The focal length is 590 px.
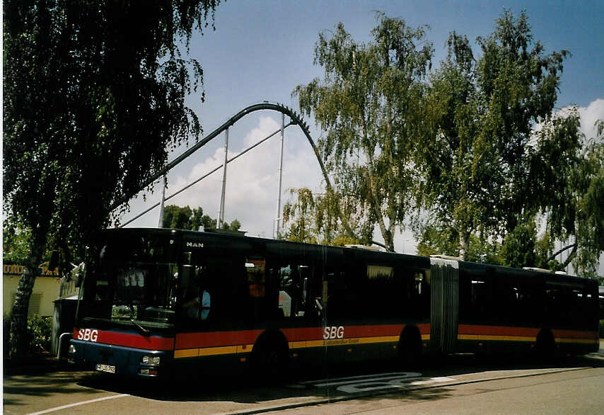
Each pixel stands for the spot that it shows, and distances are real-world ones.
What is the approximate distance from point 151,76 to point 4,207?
404 cm

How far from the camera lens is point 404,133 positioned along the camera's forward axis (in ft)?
87.7

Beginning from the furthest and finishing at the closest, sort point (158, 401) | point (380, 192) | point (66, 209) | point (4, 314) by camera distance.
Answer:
point (380, 192) → point (4, 314) → point (66, 209) → point (158, 401)

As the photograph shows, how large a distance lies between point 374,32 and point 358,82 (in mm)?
2994

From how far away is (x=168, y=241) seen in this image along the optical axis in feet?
33.1

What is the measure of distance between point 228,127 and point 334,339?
18.2 m

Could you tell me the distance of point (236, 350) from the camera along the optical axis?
1096 centimetres

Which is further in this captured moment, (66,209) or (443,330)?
(443,330)

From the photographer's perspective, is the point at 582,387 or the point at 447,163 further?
the point at 447,163

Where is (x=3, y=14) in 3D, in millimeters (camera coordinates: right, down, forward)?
(-5184, -3344, 10320)

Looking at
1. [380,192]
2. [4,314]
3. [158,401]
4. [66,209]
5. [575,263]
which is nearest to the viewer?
[158,401]

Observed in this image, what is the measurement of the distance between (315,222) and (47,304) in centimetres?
1641

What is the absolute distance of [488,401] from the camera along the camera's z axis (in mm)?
11180

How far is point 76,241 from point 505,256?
143ft

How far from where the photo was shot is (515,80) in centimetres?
3125

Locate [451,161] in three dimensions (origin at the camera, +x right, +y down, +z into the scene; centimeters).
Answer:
(822, -255, 3269)

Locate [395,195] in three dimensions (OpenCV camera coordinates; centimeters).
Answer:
(422, -56, 2677)

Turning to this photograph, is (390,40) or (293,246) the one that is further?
(390,40)

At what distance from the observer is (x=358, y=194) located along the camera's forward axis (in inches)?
1058

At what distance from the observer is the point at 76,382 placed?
1076 centimetres

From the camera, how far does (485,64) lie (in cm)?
3284

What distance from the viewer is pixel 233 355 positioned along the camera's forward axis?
1089 centimetres

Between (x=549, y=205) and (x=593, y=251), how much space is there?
17.4 feet
